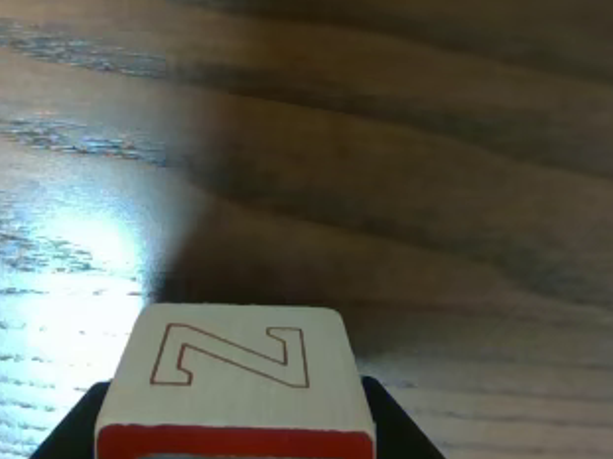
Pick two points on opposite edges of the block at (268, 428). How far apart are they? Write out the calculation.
Actual span: about 3.1 cm
Edge pixels: (95, 428), (373, 428)
Span in the image = 373 - 95 = 278 px
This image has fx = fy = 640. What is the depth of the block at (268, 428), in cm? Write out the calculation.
Distance = focal length * actual span / span in the image = 640 * 3.1 / 278 = 7.1 cm
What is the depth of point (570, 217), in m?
0.096
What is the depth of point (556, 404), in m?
0.105
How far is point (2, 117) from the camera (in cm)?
9.9
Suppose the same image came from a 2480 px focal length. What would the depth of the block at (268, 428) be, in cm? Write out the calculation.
Distance = focal length * actual span / span in the image = 2480 * 3.1 / 278 = 27.7 cm
